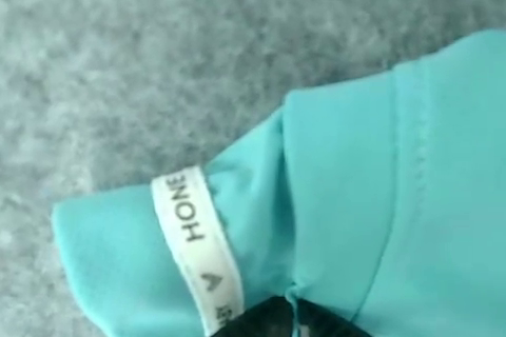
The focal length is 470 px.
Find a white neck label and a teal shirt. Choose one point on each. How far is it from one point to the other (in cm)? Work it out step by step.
White neck label: at (200, 245), depth ≈ 9.8 cm
Teal shirt: at (480, 186), depth ≈ 9.9 cm
Offset across the image ≈ 5.9 cm
Depth offset = 9.9 − 9.8 = 0.1 cm
Distance = √(offset across the image² + depth offset²) = √(5.9² + 0.1²) = 5.9 cm
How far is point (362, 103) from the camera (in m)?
0.09
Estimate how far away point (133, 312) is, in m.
0.10
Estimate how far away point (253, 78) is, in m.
0.10
